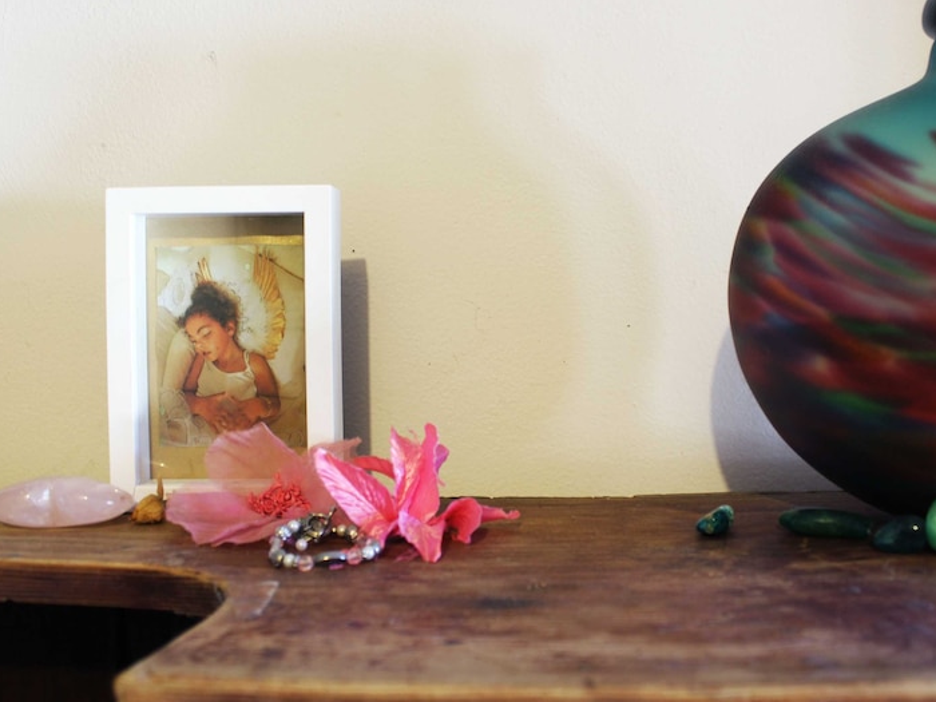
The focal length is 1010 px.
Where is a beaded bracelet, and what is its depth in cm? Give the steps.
Location: (316, 534)
Edge pixels: (270, 543), (381, 544)
Span in the image = √((381 - 270)² + (544 - 543)²) = 111 px
Real span ≈ 5.5 cm
Distance from the camera = focal length · real span / span in the image = 1010 · 5.5 / 111 = 50.0 cm
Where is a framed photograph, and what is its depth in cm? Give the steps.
Location: (219, 324)
Edge pixels: (169, 484), (260, 187)
Span in the image = √((260 - 169)² + (484 - 187)²) = 311 px
Real span ≈ 18.4 cm
Distance from the camera = focal length · real span / span in the image = 1010 · 18.4 / 311 = 59.8 cm
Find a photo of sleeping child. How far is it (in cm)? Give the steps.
Location: (226, 346)
Edge pixels: (199, 475), (248, 240)
Span in the image = √((248 - 199)² + (475 - 240)²) = 240 px
Real span ≈ 14.3 cm
Distance from the camera = focal length · real span / span in the image = 1010 · 14.3 / 240 = 60.2 cm
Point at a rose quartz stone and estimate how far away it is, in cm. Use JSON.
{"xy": [58, 503], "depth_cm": 55.1}
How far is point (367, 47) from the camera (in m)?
0.659
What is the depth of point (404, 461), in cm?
51.8
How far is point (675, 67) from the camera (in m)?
0.655
